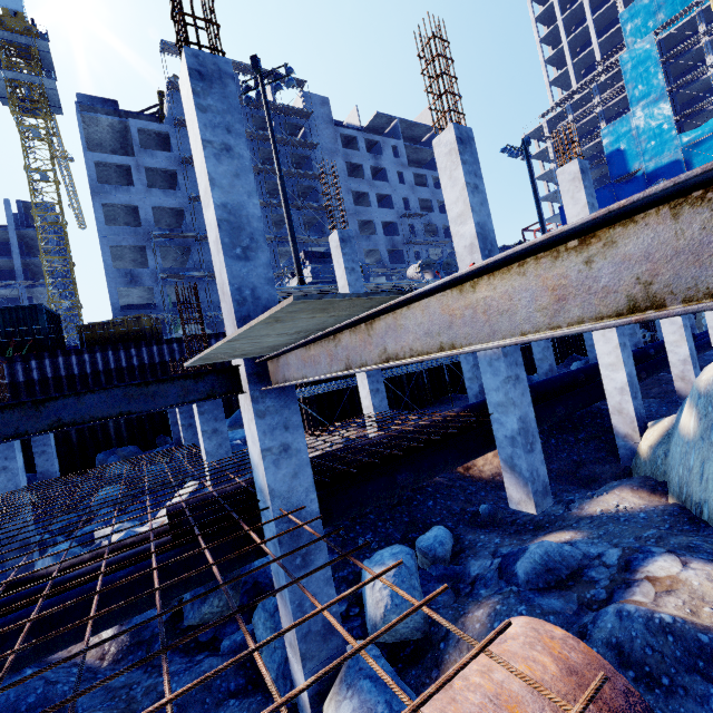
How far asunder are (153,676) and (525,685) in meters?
6.10

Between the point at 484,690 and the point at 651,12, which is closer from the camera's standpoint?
the point at 484,690

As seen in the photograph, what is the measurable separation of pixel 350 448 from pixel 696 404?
22.6 feet

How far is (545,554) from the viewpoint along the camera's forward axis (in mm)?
5742

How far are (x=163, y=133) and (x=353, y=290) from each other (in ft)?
125

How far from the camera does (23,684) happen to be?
16.8 feet

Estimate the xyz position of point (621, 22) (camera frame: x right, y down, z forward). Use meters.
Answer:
(39.06, -49.25, 52.62)

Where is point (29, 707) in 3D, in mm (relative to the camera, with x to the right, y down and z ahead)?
(-4504, 4841, 4910)

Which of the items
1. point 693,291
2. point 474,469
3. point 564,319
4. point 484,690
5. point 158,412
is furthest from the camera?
point 158,412

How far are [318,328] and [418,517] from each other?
7484 mm

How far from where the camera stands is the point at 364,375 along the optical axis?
37.4 feet

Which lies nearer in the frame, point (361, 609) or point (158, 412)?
point (361, 609)

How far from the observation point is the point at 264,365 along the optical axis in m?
4.57

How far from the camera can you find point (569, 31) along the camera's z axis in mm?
63625

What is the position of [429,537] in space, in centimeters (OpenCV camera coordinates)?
(147, 365, 719)

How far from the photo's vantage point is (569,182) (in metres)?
10.1

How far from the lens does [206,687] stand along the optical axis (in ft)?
16.8

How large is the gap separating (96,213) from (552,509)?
40465mm

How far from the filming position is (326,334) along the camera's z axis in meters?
2.96

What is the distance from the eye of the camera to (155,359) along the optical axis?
1928cm

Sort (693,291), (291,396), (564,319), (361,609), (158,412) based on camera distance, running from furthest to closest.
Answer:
(158,412) > (361,609) > (291,396) > (564,319) > (693,291)

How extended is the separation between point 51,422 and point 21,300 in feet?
198

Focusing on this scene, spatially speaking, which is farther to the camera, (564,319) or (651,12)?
(651,12)
